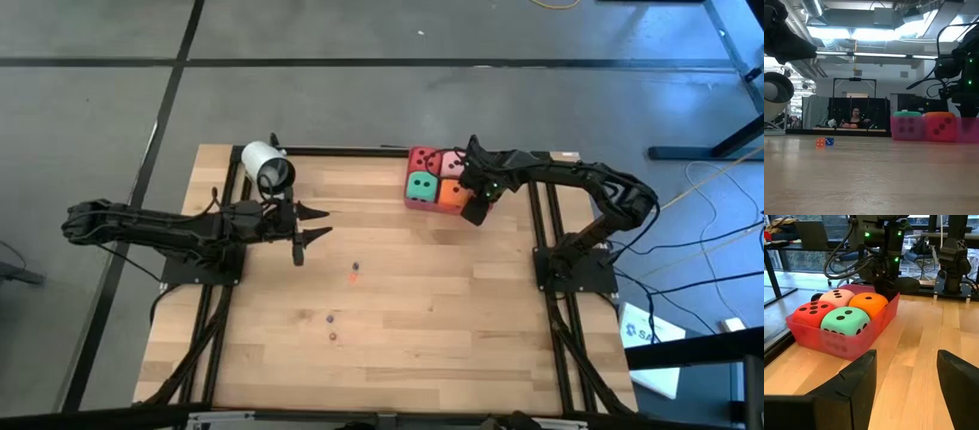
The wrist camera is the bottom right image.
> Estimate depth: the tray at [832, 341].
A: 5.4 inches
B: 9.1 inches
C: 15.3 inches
C
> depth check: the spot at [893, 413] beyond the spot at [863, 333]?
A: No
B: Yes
A
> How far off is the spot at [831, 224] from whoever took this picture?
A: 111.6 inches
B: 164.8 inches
A
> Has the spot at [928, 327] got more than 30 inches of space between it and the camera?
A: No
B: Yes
A
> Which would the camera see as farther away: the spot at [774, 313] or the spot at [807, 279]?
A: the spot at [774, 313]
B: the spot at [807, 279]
B
